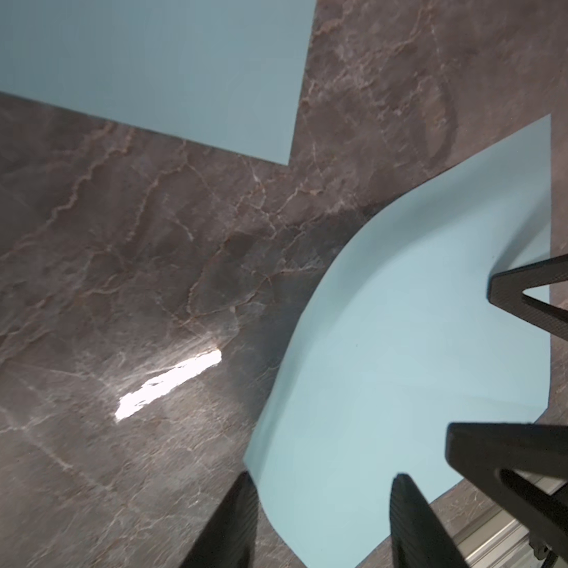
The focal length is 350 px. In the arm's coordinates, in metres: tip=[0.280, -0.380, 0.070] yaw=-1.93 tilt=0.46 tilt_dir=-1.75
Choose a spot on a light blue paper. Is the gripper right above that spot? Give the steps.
Light blue paper: at (405, 358)
Spot straight below the gripper: (259, 380)
Gap right in the image ~ 0.074 m
Gap up in the image ~ -0.009 m (measured parallel to the ground, though from here the point appears above the landing spot)
Image right, in the arm's axes = (cos(yaw), sin(yaw)) = (cos(-1.93), sin(-1.93)) = (-0.352, -0.936)
Image up, in the arm's axes = (-sin(yaw), cos(yaw)) = (0.936, -0.352)
Move = gap right * image right + gap up * image up = 0.074 * (-0.352, -0.936) + (-0.009) * (0.936, -0.352) = (-0.034, -0.066) m
Goal = tip + move = (0.280, -0.380) + (-0.034, -0.066) = (0.246, -0.446) m
Length of the move = sqrt((-0.034)**2 + (-0.066)**2) = 0.074 m
Lined up (within 0.02 m)? 0.074 >= 0.02, so no
